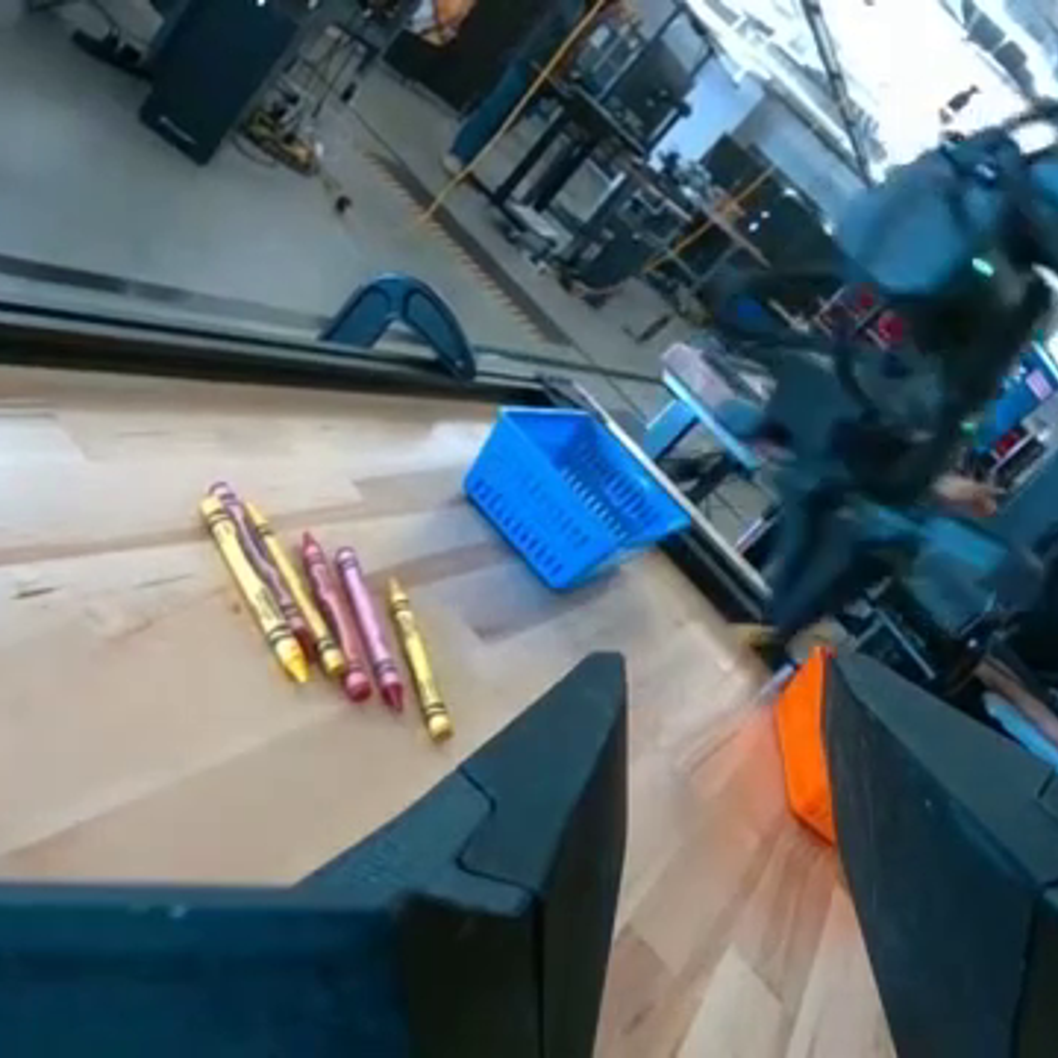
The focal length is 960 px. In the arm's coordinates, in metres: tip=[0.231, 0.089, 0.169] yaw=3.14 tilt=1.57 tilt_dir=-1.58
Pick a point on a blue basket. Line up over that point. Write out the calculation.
Blue basket: at (562, 489)
Going straight down, the gripper lands: below the picture
Offset right in the picture ≈ 0.025 m
Offset up in the picture ≈ 0.426 m
Picture right, in the arm's axes = (cos(yaw), sin(yaw)) = (cos(3.14), sin(3.14)) = (-1.000, 0.002)
Picture up, in the arm's axes = (-sin(yaw), cos(yaw)) = (-0.002, -1.000)
Move = offset right × picture right + offset up × picture up = 0.025 × (-1.000, 0.002) + 0.426 × (-0.002, -1.000) = (-0.026, -0.426) m
New position = tip + move = (0.231, 0.089) + (-0.026, -0.426) = (0.205, -0.337) m
Length of the move = √((-0.026)² + (-0.426)²) = 0.427 m
Lined up before the move (within 0.02 m)? 0.427 ≥ 0.02, so no
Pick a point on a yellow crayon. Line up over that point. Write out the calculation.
Yellow crayon: at (280, 642)
Going straight down, the gripper lands: below the picture
Offset right in the picture ≈ -0.043 m
Offset up in the picture ≈ 0.220 m
Picture right, in the arm's axes = (cos(yaw), sin(yaw)) = (cos(3.14), sin(3.14)) = (-1.000, 0.002)
Picture up, in the arm's axes = (-sin(yaw), cos(yaw)) = (-0.002, -1.000)
Move = offset right × picture right + offset up × picture up = -0.043 × (-1.000, 0.002) + 0.220 × (-0.002, -1.000) = (0.043, -0.220) m
New position = tip + move = (0.231, 0.089) + (0.043, -0.220) = (0.274, -0.131) m
Length of the move = √(0.043² + (-0.220)²) = 0.224 m
Lined up before the move (within 0.02 m)? 0.224 ≥ 0.02, so no
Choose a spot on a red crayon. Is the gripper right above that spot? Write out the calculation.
Red crayon: at (345, 556)
Going straight down, the gripper lands: below the picture
Offset right in the picture ≈ -0.044 m
Offset up in the picture ≈ 0.296 m
Picture right, in the arm's axes = (cos(yaw), sin(yaw)) = (cos(3.14), sin(3.14)) = (-1.000, 0.002)
Picture up, in the arm's axes = (-sin(yaw), cos(yaw)) = (-0.002, -1.000)
Move = offset right × picture right + offset up × picture up = -0.044 × (-1.000, 0.002) + 0.296 × (-0.002, -1.000) = (0.043, -0.296) m
New position = tip + move = (0.231, 0.089) + (0.043, -0.296) = (0.274, -0.207) m
Length of the move = √(0.043² + (-0.296)²) = 0.299 m
Lined up (within 0.02 m)? 0.299 ≥ 0.02, so no
